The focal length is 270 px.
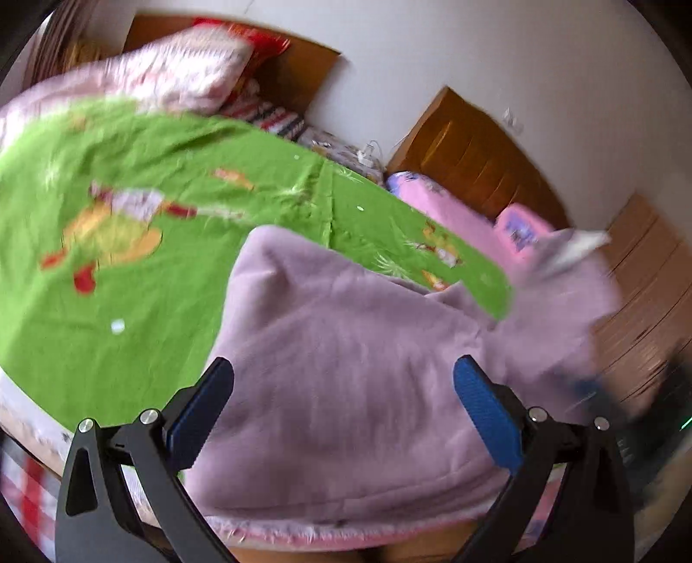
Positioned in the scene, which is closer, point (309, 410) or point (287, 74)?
point (309, 410)

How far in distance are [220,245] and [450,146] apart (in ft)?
5.03

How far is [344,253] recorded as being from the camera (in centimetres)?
30.4

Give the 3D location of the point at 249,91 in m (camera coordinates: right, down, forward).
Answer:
(-0.494, -1.012, 1.059)

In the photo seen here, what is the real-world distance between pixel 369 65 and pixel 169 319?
5.208 ft

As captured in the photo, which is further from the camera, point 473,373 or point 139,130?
point 139,130

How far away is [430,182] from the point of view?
132.0 centimetres

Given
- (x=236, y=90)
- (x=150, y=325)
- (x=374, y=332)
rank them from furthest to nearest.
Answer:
1. (x=236, y=90)
2. (x=374, y=332)
3. (x=150, y=325)

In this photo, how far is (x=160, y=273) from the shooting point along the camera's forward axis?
16.6 centimetres

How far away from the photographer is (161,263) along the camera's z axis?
17.1 centimetres

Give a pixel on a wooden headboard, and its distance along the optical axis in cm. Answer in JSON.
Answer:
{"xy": [472, 152], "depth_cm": 133.4}

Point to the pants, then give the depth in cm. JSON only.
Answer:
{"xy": [346, 347], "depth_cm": 17.9}

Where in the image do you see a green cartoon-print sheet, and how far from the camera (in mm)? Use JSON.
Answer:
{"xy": [130, 269], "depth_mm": 152}

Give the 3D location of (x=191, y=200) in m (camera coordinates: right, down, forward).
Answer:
(-0.154, -0.086, 0.229)

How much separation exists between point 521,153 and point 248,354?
6.502 feet

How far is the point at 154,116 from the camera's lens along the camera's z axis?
0.884 feet

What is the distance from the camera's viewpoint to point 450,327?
0.23m

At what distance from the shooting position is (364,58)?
107.3cm

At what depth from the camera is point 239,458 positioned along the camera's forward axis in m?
0.10

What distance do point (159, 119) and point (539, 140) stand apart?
6.984 ft

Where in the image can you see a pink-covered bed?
(450, 208)
